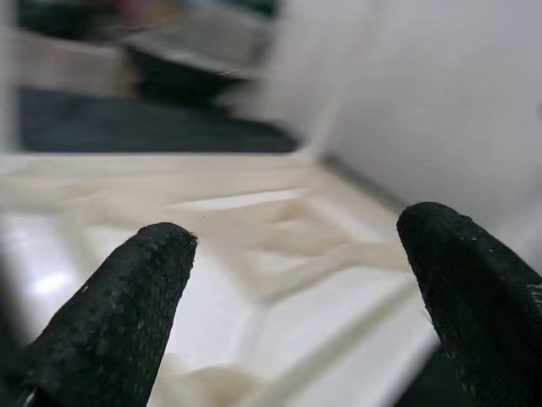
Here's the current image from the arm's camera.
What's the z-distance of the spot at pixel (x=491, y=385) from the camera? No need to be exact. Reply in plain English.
In camera coordinates, the spot at pixel (x=491, y=385) has a depth of 6 centimeters.

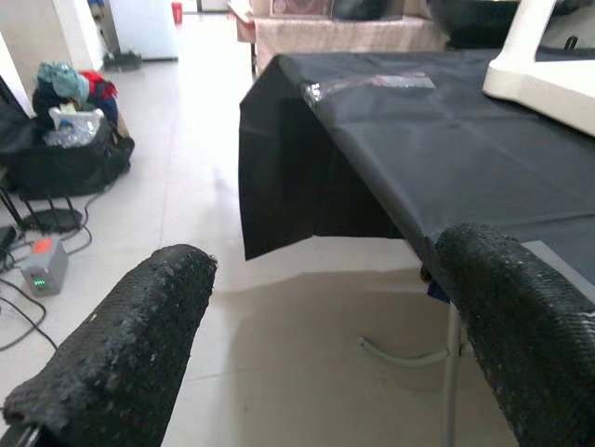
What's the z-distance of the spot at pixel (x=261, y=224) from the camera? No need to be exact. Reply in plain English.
In camera coordinates, the spot at pixel (x=261, y=224) has a depth of 92 centimeters.

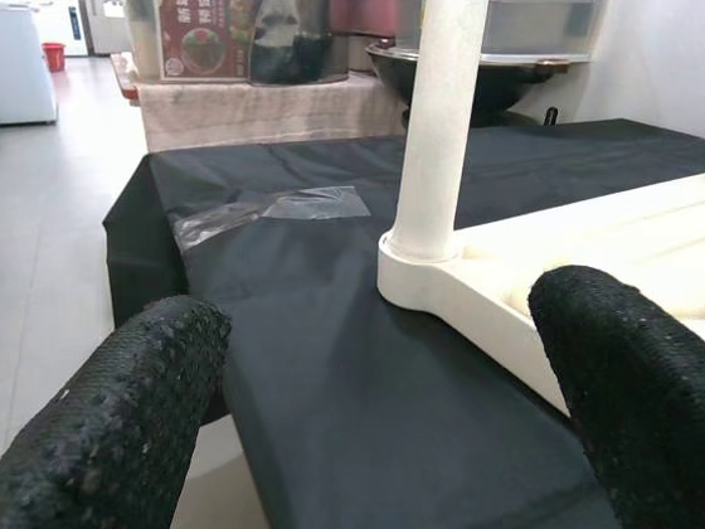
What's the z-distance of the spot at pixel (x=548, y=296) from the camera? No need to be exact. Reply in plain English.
In camera coordinates, the spot at pixel (x=548, y=296) has a depth of 10 centimeters.

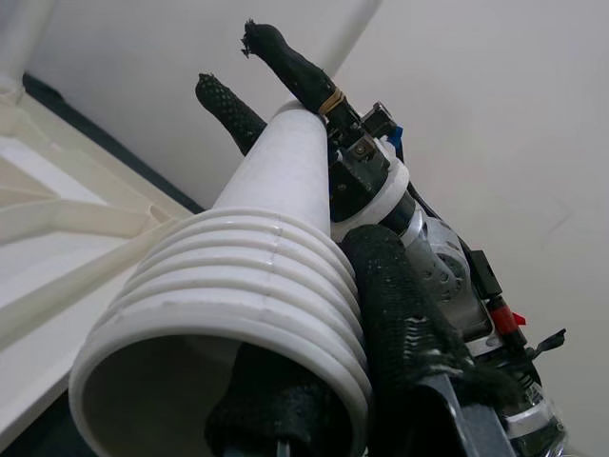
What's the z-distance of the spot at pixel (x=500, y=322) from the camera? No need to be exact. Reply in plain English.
In camera coordinates, the spot at pixel (x=500, y=322) has a depth of 27 centimeters.

